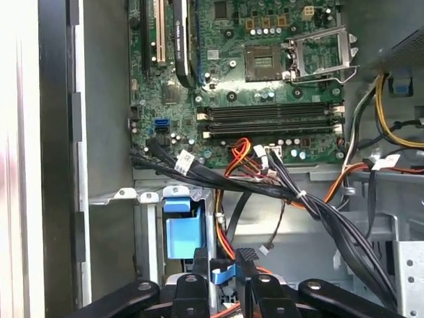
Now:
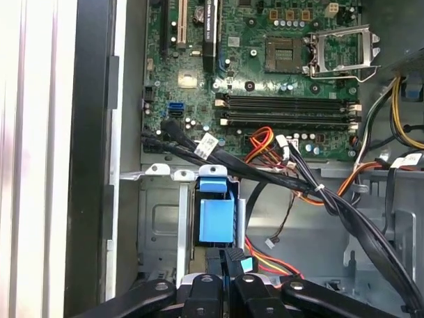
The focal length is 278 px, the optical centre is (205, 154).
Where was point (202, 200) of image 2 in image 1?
[168, 220]
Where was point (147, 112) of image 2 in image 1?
[134, 130]
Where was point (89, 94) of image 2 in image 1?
[54, 131]
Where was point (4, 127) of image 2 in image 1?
[8, 154]
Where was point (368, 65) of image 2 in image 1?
[348, 66]
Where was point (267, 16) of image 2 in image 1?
[244, 26]
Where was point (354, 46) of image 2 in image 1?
[335, 46]
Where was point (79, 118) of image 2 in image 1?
[47, 153]
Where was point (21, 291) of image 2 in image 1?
[34, 306]
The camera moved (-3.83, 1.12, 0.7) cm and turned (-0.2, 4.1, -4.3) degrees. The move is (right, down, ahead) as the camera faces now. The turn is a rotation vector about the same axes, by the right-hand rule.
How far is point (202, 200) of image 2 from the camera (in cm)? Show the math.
In image 1: (168, 220)
Lens distortion: small
Without the rotation = (168, 220) rotated by (0.2, -4.1, 4.3) degrees = (143, 216)
Shift in x = 143 - 202 = -59 px
Pixels from centre = 143 - 205 = -62 px
Depth = (focal length * move right - pixels from centre * move ahead) / shift = (278 * (-3.83) - (-62) * 0.7) / (-59) = (-1064.74 - (-43.4)) / (-59) = -1021.34 / (-59) = 17.3 cm
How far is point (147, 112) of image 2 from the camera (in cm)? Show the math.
In image 1: (134, 130)
Lens distortion: small
Without the rotation = (134, 130) rotated by (0.2, -4.1, 4.3) degrees = (114, 122)
Shift in x = 114 - 147 = -33 px
Pixels from centre = 114 - 205 = -91 px
Depth = (focal length * move right - pixels from centre * move ahead) / shift = (278 * (-3.83) - (-91) * 0.7) / (-33) = (-1064.74 - (-63.7)) / (-33) = -1001.04 / (-33) = 30.3 cm
